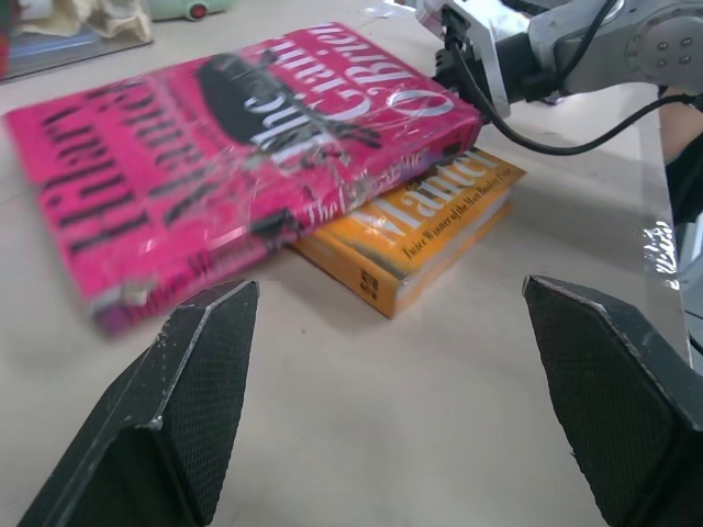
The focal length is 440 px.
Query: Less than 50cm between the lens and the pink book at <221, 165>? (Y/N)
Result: Y
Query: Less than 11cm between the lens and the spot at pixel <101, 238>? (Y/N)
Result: N
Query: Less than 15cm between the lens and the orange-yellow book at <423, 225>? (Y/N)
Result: N
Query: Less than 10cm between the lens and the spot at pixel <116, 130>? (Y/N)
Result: N
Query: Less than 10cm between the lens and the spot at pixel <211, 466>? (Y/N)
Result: Y
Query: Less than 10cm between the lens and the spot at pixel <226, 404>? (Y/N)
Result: Y
